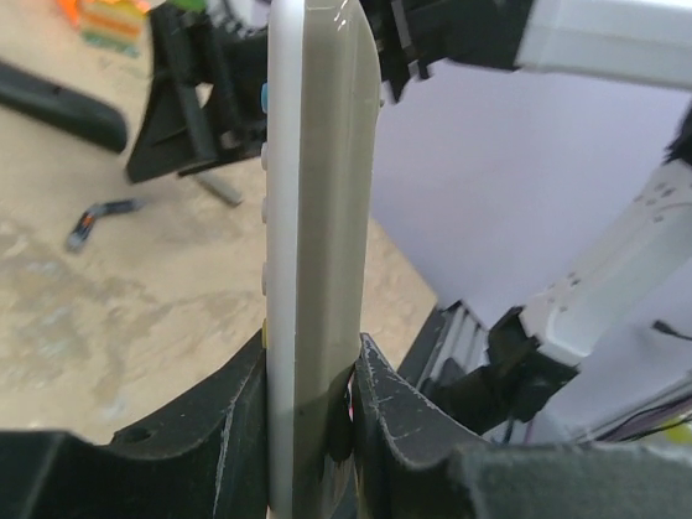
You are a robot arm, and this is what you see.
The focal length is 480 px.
- the spot at (9, 318) distance to camera: 26.8 centimeters.
- camera-to-spot at (12, 45) distance: 41.2 centimeters.
- the spot at (488, 167) distance to camera: 73.3 centimeters.
